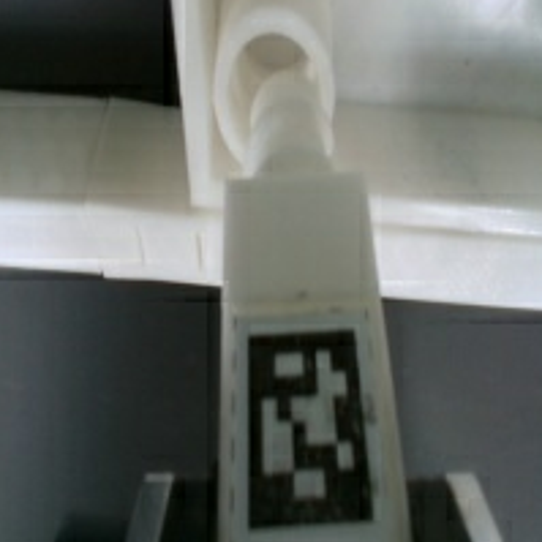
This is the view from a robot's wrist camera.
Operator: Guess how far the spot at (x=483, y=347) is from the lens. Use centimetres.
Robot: 22.2 cm
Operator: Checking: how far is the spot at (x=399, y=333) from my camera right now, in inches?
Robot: 8.7 in
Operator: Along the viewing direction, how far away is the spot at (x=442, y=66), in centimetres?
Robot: 14.6 cm
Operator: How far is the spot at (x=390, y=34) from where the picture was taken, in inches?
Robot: 5.5 in
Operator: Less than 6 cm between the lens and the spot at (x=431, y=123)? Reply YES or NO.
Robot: NO
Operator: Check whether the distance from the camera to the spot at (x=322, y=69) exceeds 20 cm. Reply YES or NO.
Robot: NO
